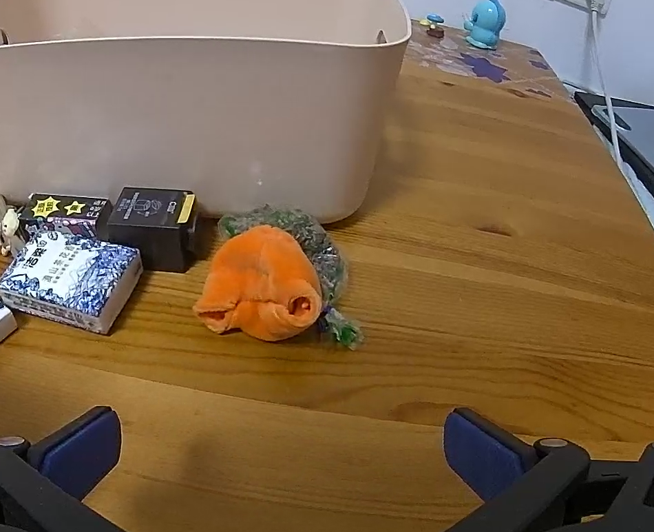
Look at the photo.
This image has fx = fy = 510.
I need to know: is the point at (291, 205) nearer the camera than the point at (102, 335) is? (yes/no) no
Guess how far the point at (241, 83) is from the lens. Somewhere near 226 millimeters.
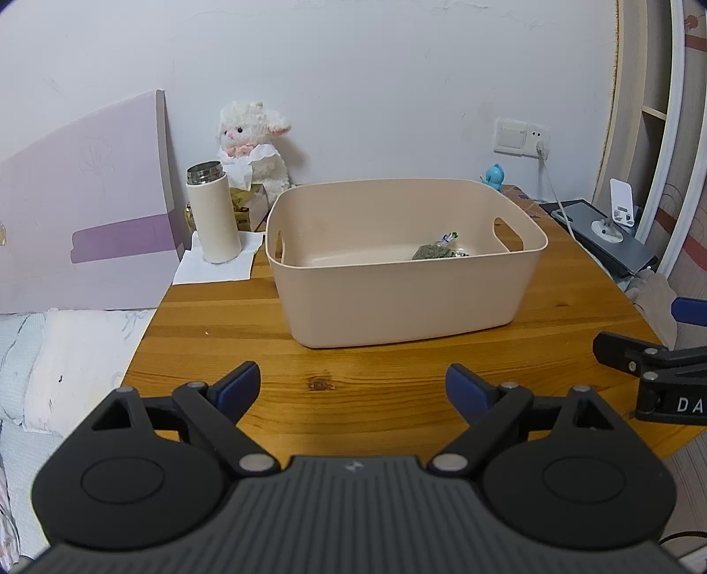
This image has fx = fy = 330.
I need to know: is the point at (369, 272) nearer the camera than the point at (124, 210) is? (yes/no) yes
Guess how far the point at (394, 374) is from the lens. Somewhere near 332 millimeters.
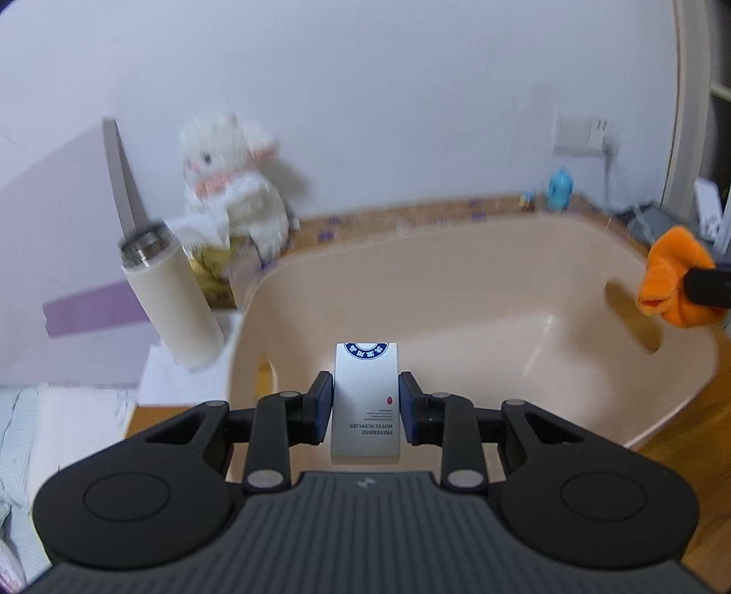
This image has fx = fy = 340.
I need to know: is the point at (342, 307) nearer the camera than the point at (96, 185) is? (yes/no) yes
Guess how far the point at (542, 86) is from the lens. Somewhere near 464 millimeters.
